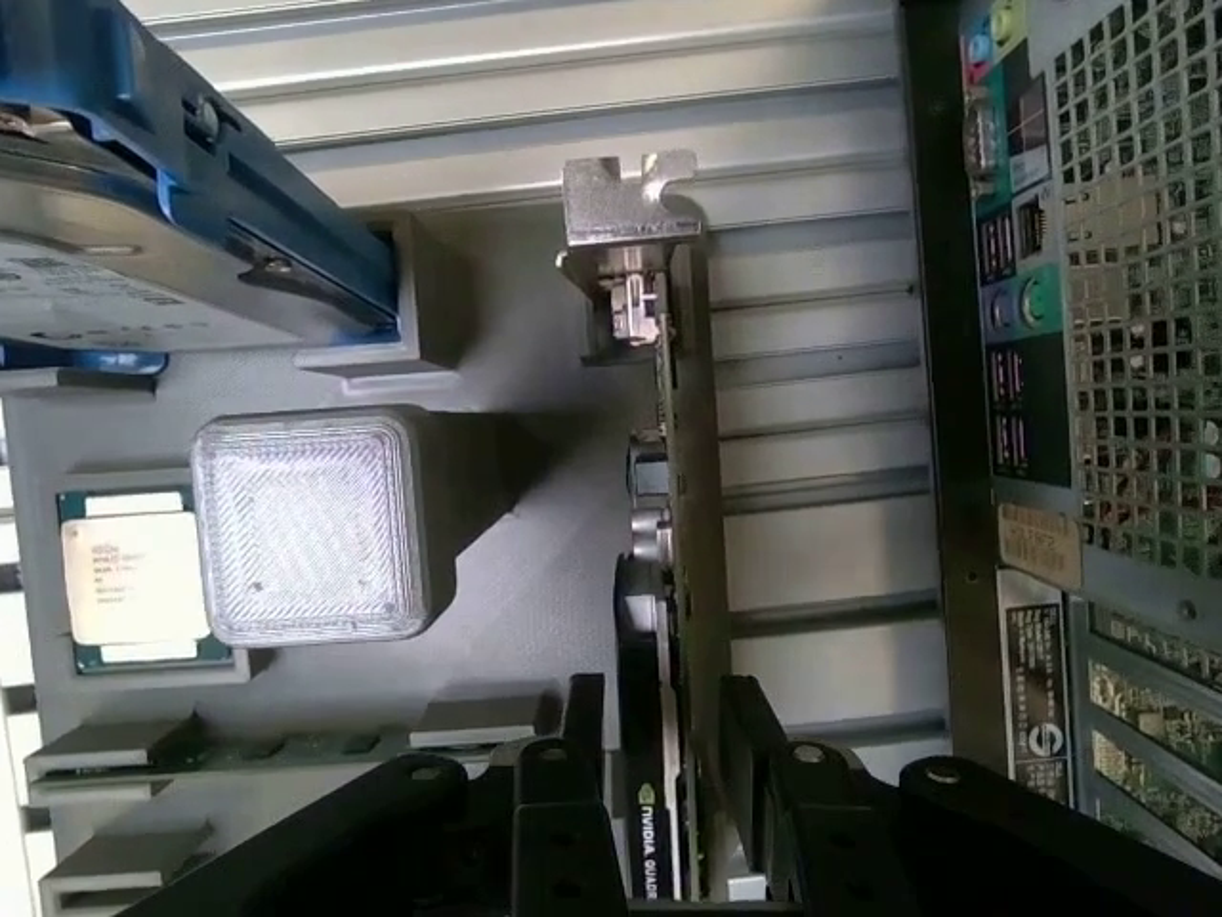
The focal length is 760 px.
Facing the same way as the lens, would the pale square block seen at (308, 526) be off to your right or left? left
By the rule that equal-sized things look smaller with distance, which of two equal-sized objects at these positions would seem largest, the hard drive or the processor? the hard drive
If the two were slid sideways, each keeping its distance from the camera, until they overlapped in the picture, which of the processor or the pale square block seen at (308, 526) would be partly hidden? the processor
